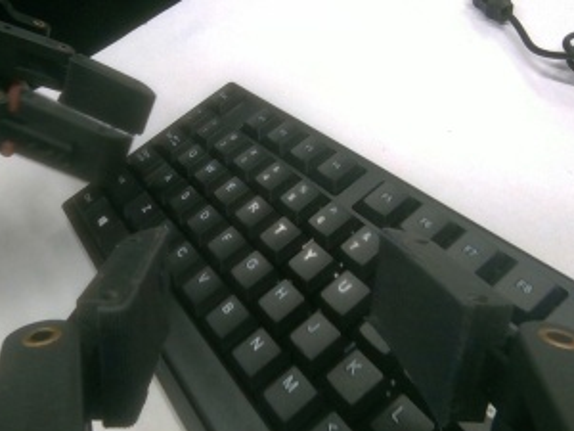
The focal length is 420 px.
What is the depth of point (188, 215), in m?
0.199
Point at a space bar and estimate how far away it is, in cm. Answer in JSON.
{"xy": [213, 407], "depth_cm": 14.2}
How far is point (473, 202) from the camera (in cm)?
18.2
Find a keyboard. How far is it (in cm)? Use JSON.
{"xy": [282, 376], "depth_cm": 13.9}
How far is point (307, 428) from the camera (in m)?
0.129
